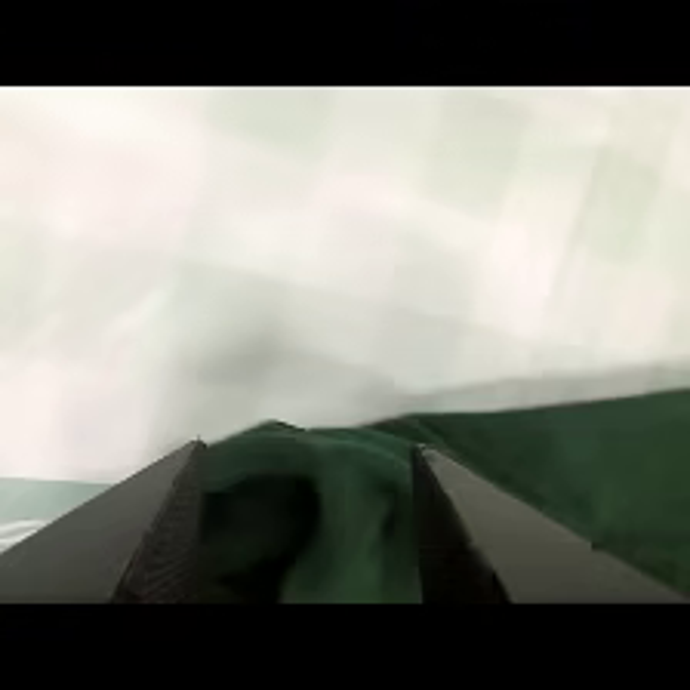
Q1. Relative to the camera, is the surface at (x=100, y=389) farther off than the surface at (x=571, y=315)?
A1. no

Q2. Note to self: check how much farther the surface at (x=676, y=405) is from the camera than the surface at (x=195, y=167). Answer in millimetres. A rough figure will do.
A2. about 131 millimetres

Q3. Estimate depth: the surface at (x=35, y=383). Answer in millimetres. A rough figure will do.
A3. about 234 millimetres

